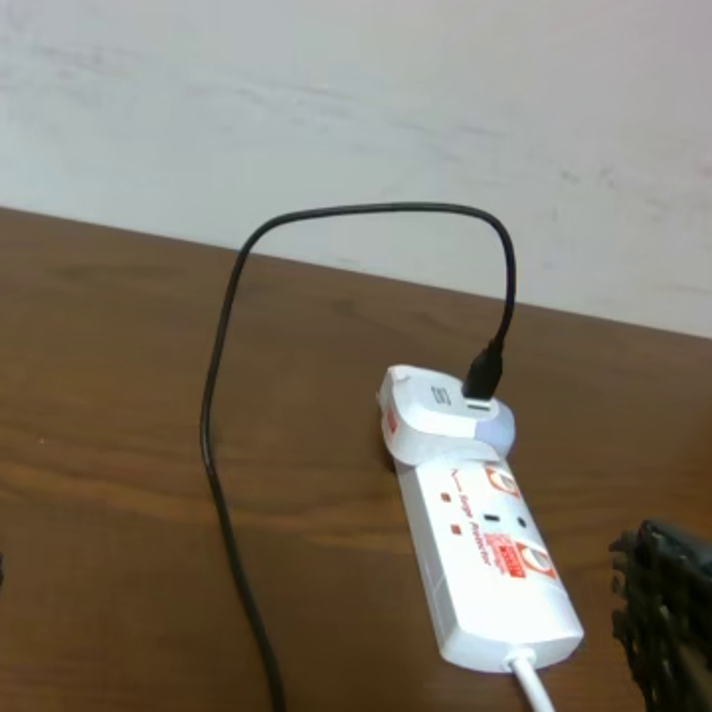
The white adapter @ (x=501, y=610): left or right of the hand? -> Right.
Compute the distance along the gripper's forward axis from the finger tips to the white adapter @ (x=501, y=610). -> 13.9 cm.
